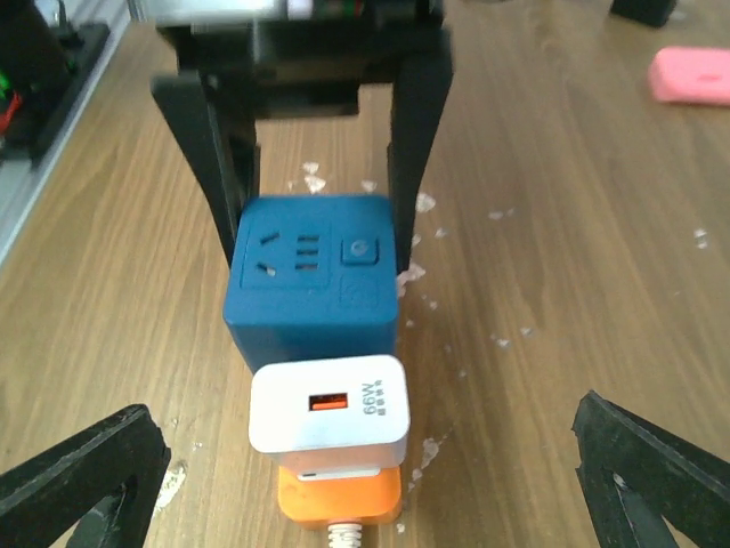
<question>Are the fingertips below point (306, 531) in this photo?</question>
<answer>no</answer>
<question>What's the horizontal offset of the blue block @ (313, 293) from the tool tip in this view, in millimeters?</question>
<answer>left 19 millimeters</answer>
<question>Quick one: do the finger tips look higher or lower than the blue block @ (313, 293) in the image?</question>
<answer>lower</answer>
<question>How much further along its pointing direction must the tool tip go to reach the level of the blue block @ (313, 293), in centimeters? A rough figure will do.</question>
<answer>6 centimeters</answer>
